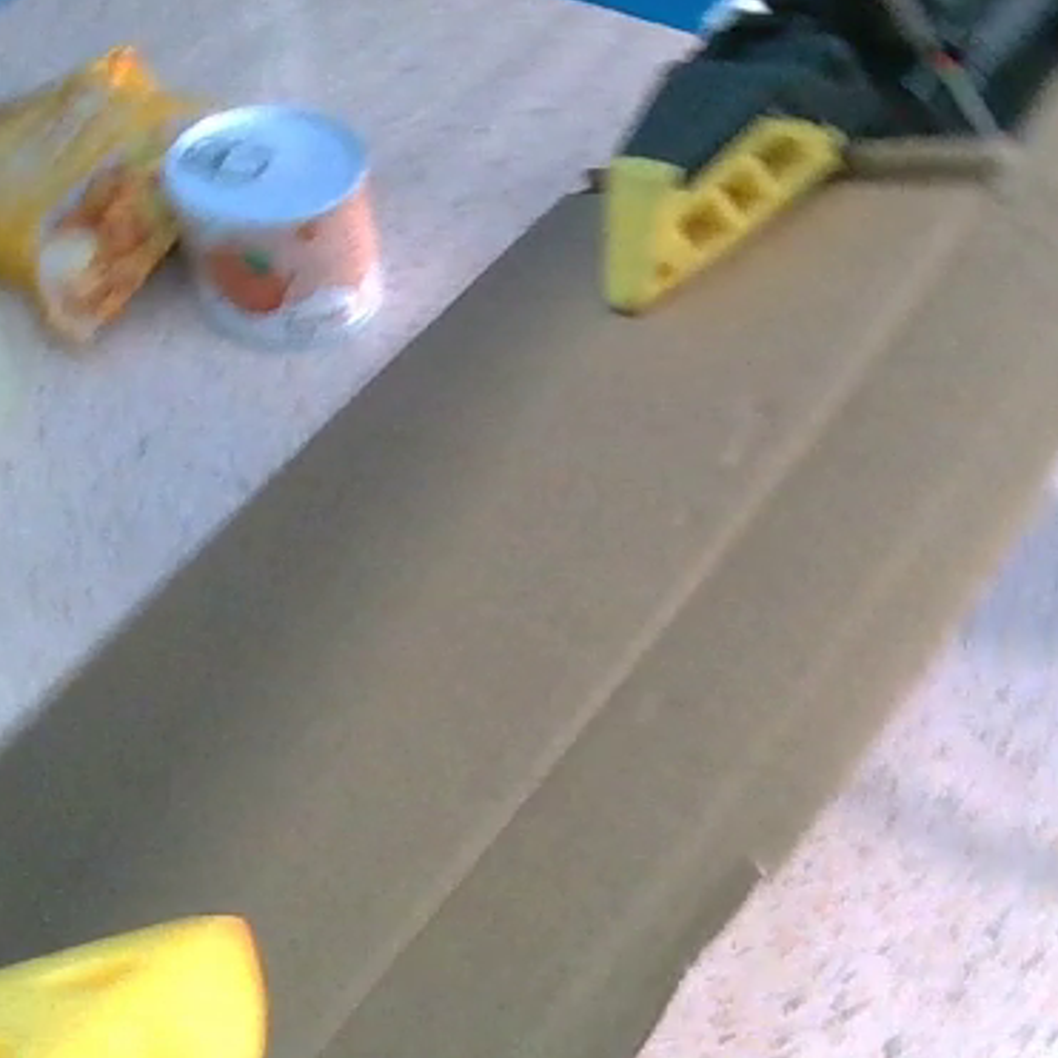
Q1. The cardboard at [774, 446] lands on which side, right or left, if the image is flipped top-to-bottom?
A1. Right

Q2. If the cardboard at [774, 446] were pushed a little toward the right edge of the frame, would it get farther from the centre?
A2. Yes

